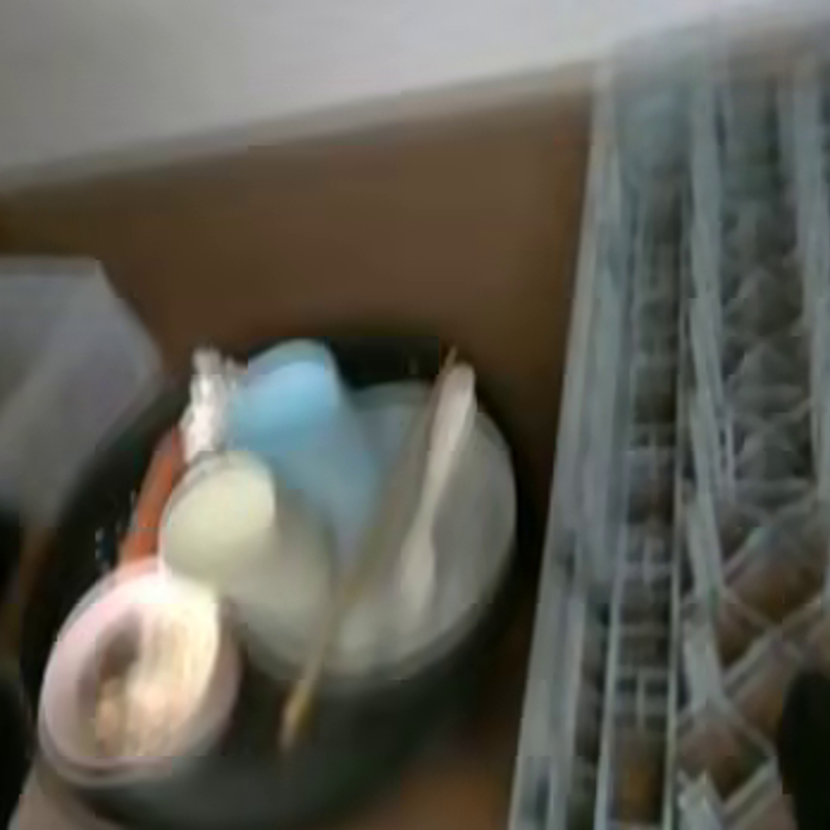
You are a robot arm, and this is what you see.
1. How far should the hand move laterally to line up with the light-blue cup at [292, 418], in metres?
0.062 left
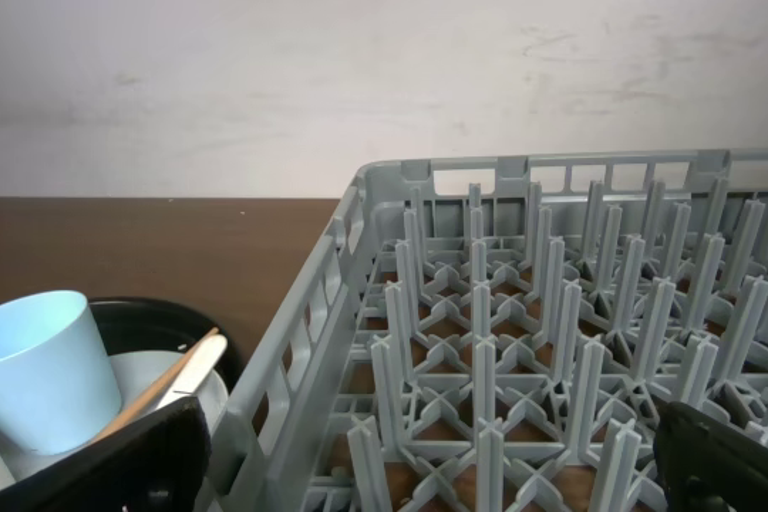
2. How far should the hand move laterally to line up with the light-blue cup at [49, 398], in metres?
0.221 left
